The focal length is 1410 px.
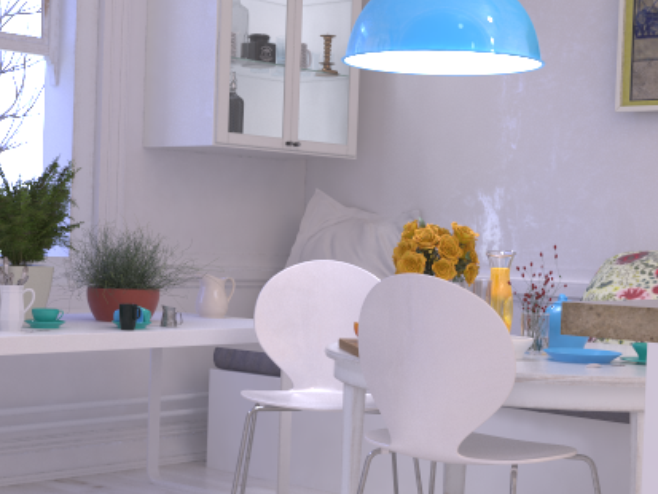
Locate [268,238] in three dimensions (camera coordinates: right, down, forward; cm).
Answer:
(-26, -4, 600)

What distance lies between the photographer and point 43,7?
5.25 m

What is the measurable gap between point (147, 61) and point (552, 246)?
1698 mm

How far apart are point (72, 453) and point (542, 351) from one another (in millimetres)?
2207

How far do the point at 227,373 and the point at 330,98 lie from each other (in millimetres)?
1183

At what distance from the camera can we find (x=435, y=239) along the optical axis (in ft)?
12.1

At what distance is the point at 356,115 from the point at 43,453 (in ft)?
6.08

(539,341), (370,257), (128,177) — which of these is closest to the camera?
(539,341)

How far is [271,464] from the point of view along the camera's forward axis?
17.2ft

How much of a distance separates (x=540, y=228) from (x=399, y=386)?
2324 millimetres

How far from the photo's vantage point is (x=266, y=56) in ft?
17.7

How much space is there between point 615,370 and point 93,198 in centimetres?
258

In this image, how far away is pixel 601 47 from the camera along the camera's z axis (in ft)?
17.1

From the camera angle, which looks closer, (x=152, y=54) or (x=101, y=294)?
(x=101, y=294)

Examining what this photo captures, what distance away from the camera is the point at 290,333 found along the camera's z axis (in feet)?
14.2

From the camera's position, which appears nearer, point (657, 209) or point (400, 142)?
point (657, 209)

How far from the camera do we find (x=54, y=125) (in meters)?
5.31

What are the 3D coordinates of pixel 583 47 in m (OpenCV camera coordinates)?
(0.94, -0.74, 5.26)

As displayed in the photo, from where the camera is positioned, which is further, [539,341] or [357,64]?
[357,64]

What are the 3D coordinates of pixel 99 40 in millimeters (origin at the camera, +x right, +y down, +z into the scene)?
(-864, -776, 5304)

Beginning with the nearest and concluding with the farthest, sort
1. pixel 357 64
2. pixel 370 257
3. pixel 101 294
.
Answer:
pixel 357 64
pixel 101 294
pixel 370 257

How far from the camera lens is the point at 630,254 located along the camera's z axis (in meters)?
4.91

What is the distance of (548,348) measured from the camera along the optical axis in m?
3.83
